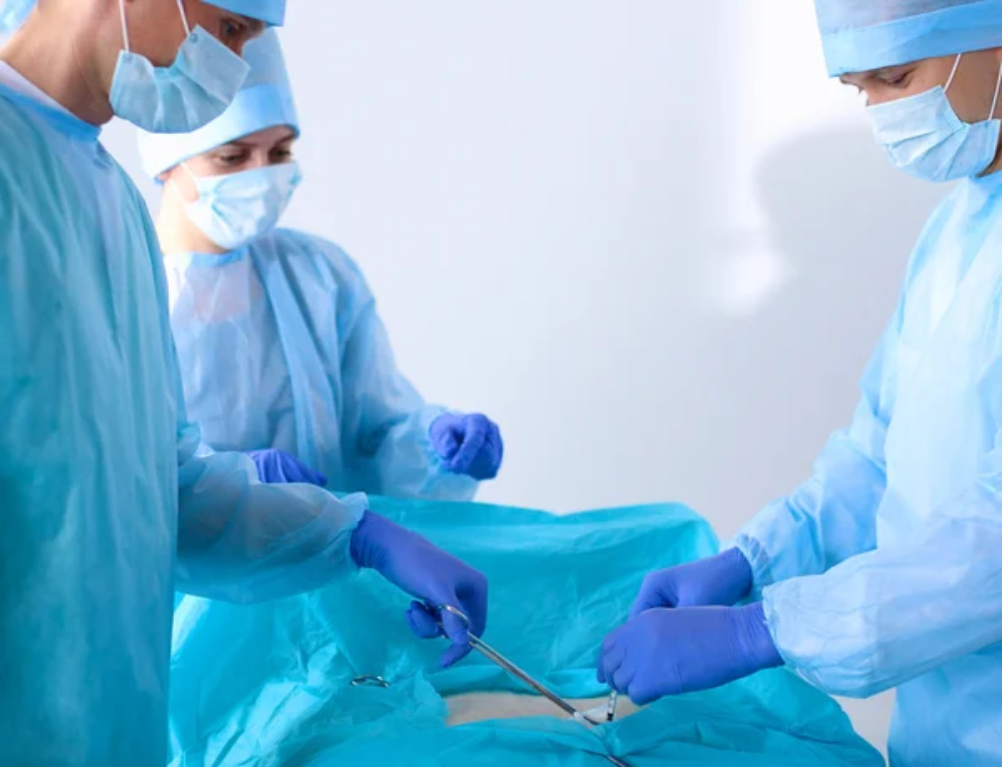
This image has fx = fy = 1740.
1. What's the camera depth reading for the surgeon wearing surgical cap located at (291, 316) (metres)?
2.20 m
2. Depth to the blue latex glove located at (685, 650), please. (in metres)
1.62 m
3. Camera-to-surgical cap located at (239, 114) range (metres)?
2.11 m
